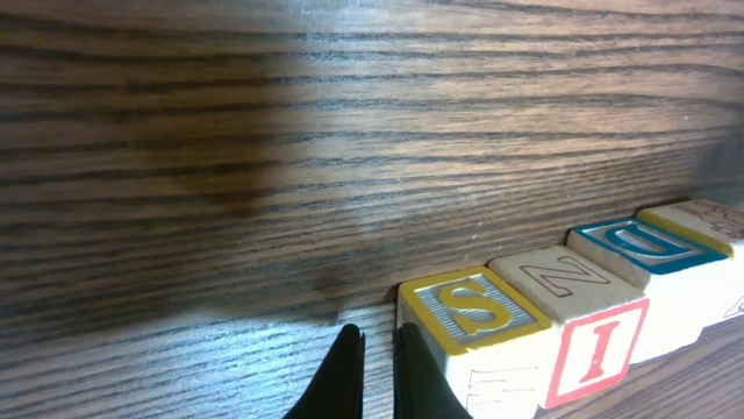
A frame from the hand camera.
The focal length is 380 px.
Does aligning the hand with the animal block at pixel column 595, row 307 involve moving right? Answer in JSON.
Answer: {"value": true}
